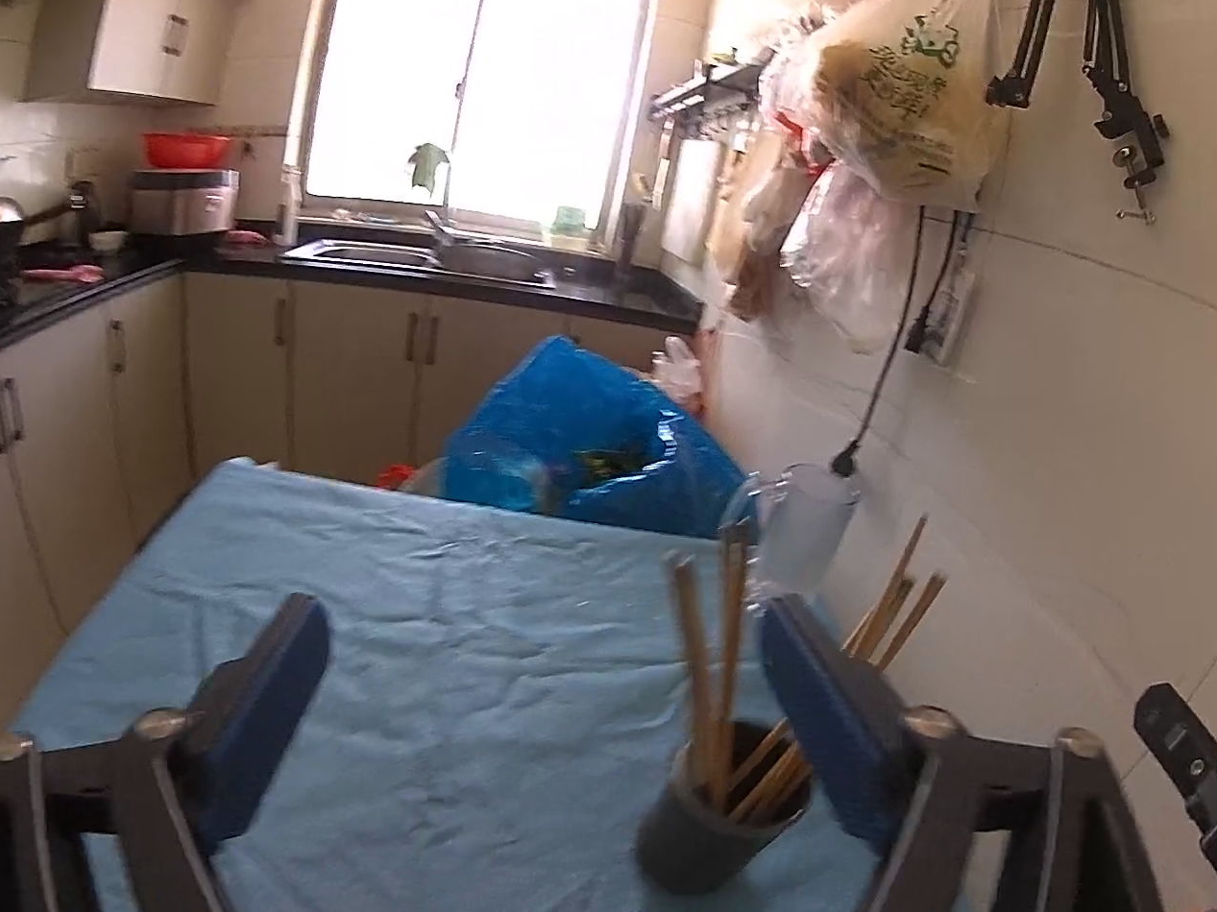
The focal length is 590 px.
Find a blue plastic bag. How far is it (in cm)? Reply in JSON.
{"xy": [579, 449], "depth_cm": 93.3}
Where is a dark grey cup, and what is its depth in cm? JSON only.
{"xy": [719, 828], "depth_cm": 24.6}
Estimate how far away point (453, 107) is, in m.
1.827
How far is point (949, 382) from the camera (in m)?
0.573
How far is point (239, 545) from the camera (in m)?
0.506
